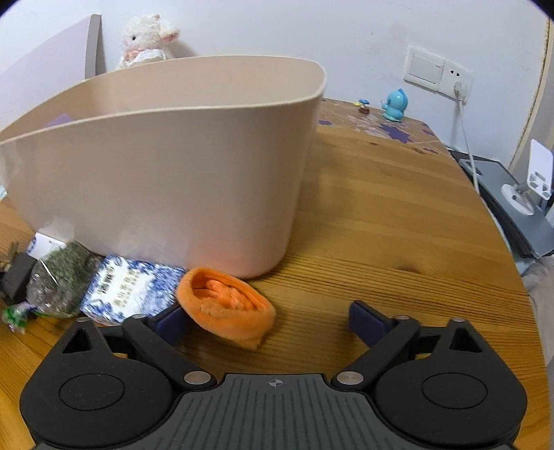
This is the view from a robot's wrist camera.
Question: What's the distance from my viewpoint to the rolled orange cloth located at 227,306, in metres?
Answer: 0.136

Question: Which has more distance from the camera: the surface at 431,142 or the surface at 126,199?
Answer: surface at 431,142

Question: Need the farther of the blue-patterned packet located at 133,287 and the white plush toy located at 147,38 from the camera.
Answer: white plush toy

Question: Would you say the big beige tub located at 166,173 is behind the blue figurine located at 395,106, depth-wise, from the camera's view? Yes or no?
Answer: No.

